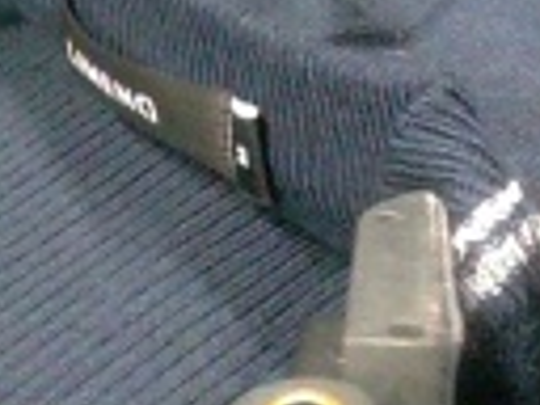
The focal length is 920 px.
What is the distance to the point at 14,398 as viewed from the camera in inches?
5.57

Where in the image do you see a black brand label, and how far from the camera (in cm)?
[162, 99], 17.0 cm

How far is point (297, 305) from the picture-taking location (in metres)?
0.146

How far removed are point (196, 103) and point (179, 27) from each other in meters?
0.015

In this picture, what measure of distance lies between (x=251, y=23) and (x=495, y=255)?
6.7 cm

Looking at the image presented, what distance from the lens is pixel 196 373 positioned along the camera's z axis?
0.140 metres

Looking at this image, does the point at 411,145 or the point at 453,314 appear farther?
the point at 411,145

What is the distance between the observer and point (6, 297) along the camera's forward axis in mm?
161

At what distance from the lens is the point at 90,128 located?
187mm

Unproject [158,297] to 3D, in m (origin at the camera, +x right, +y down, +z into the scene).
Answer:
(-0.018, 0.016, 0.155)

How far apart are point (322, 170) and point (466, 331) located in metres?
0.046

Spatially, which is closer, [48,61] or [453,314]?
[453,314]

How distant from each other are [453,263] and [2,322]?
83mm

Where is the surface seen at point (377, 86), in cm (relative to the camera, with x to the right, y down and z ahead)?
(1.6, -1.7, 13.2)

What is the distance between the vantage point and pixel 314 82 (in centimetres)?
14.1

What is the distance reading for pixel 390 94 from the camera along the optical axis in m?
0.130

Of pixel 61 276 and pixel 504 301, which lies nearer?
pixel 504 301

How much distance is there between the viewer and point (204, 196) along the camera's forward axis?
0.170m
